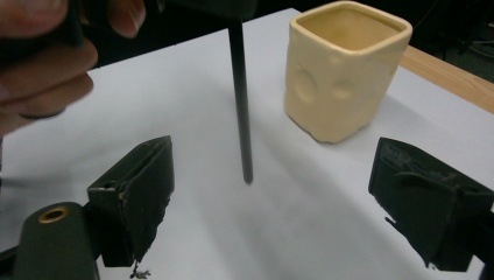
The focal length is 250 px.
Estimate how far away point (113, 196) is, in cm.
6.3
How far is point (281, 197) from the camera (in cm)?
23.4
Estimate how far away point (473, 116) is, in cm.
29.0
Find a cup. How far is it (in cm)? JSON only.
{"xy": [348, 37], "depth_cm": 26.5}
